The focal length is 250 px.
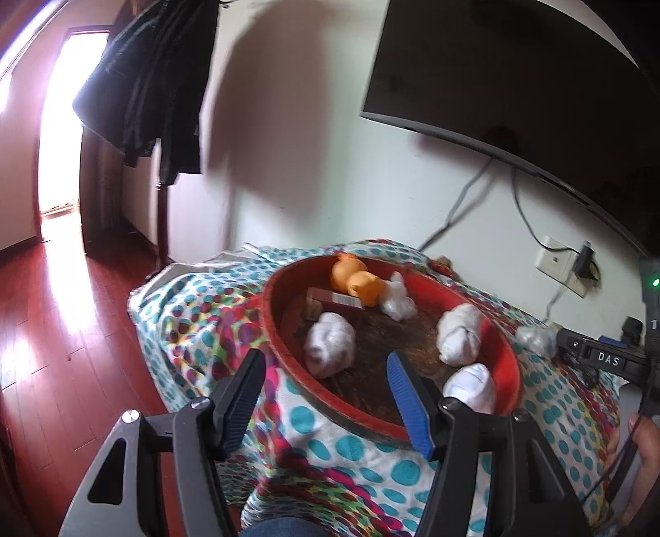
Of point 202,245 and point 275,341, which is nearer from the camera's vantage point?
point 275,341

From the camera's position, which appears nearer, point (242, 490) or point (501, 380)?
point (501, 380)

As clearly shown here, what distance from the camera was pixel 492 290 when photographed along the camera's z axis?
0.54 m

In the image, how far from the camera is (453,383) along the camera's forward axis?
0.694ft

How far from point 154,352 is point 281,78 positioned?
35.53 inches

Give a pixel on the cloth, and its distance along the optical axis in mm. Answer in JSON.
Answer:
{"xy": [198, 305], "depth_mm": 444}

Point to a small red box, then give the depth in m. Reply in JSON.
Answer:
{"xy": [334, 299], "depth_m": 0.295}

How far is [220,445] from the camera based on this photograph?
0.06 meters

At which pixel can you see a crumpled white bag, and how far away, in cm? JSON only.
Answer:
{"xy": [398, 303], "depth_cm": 33.5}

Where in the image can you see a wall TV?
[515,83]

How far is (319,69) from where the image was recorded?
57.8 cm

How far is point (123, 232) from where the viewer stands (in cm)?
168.5

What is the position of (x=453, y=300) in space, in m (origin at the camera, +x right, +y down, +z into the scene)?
(0.215, 0.025, 0.388)

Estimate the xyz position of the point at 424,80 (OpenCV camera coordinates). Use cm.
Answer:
(21.4, -44.1, 38.1)

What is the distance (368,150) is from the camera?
0.61 meters

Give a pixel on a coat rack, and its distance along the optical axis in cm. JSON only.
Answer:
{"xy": [161, 103], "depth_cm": 48.5}

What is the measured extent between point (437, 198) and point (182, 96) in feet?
2.54

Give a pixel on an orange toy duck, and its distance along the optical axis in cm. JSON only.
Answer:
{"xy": [354, 281], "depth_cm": 33.6}

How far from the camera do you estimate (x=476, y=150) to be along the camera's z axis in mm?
431

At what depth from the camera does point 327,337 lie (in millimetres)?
225

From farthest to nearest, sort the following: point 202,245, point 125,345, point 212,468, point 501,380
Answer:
1. point 202,245
2. point 125,345
3. point 501,380
4. point 212,468

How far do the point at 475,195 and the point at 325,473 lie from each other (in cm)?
61.7

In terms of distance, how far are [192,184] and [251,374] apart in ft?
4.13
